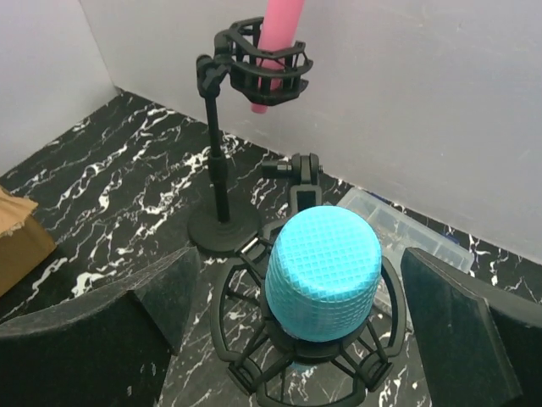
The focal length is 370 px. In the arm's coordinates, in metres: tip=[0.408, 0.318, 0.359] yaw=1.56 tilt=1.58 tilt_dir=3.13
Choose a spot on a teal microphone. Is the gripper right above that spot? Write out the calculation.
Teal microphone: at (325, 259)
Where the gripper would land: (285, 250)
Offset right in the picture ≈ 0.013 m
Offset up in the picture ≈ -0.019 m
Picture right, in the arm's axes = (cos(yaw), sin(yaw)) = (cos(1.56), sin(1.56)) = (0.011, 1.000)
Picture up, in the arm's axes = (-sin(yaw), cos(yaw)) = (-1.000, 0.011)
Move = offset right · picture right + offset up · picture up = 0.013 · (0.011, 1.000) + (-0.019) · (-1.000, 0.011) = (0.019, 0.013) m
New position = tip + move = (0.408, 0.318) + (0.019, 0.013) = (0.427, 0.331) m
Length of the move = √(0.019² + 0.013²) = 0.023 m
Lined up (within 0.02 m)? 0.023 ≥ 0.02, so no
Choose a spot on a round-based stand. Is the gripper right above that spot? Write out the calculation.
Round-based stand: at (220, 237)
Where the gripper would land: (285, 250)
Offset right in the picture ≈ -0.090 m
Offset up in the picture ≈ 0.225 m
Picture right, in the arm's axes = (cos(yaw), sin(yaw)) = (cos(1.56), sin(1.56)) = (0.011, 1.000)
Picture up, in the arm's axes = (-sin(yaw), cos(yaw)) = (-1.000, 0.011)
Move = offset right · picture right + offset up · picture up = -0.090 · (0.011, 1.000) + 0.225 · (-1.000, 0.011) = (-0.226, -0.088) m
New position = tip + move = (0.408, 0.318) + (-0.226, -0.088) = (0.182, 0.230) m
Length of the move = √((-0.226)² + (-0.088)²) = 0.243 m
Lined up (within 0.02 m)? 0.243 ≥ 0.02, so no
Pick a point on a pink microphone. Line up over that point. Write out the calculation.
Pink microphone: at (270, 40)
Where the gripper would land: (285, 250)
Offset right in the picture ≈ -0.019 m
Offset up in the picture ≈ 0.275 m
Picture right, in the arm's axes = (cos(yaw), sin(yaw)) = (cos(1.56), sin(1.56)) = (0.011, 1.000)
Picture up, in the arm's axes = (-sin(yaw), cos(yaw)) = (-1.000, 0.011)
Move = offset right · picture right + offset up · picture up = -0.019 · (0.011, 1.000) + 0.275 · (-1.000, 0.011) = (-0.275, -0.016) m
New position = tip + move = (0.408, 0.318) + (-0.275, -0.016) = (0.133, 0.302) m
Length of the move = √((-0.275)² + (-0.016)²) = 0.275 m
Lined up already (within 0.02 m)? 0.275 ≥ 0.02, so no
